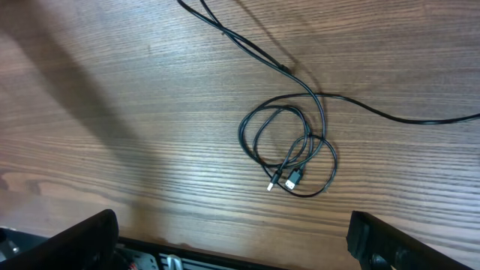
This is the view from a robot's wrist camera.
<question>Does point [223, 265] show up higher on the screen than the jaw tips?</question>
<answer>No.</answer>
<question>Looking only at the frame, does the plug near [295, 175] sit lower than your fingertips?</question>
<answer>No.</answer>
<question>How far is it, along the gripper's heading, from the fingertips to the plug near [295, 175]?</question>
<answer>Approximately 19.4 centimeters.</answer>
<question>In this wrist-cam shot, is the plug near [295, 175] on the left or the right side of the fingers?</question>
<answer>Right.</answer>
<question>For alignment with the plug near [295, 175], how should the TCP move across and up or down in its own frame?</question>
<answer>7.4 centimeters to the right, 10.9 centimeters down.</answer>
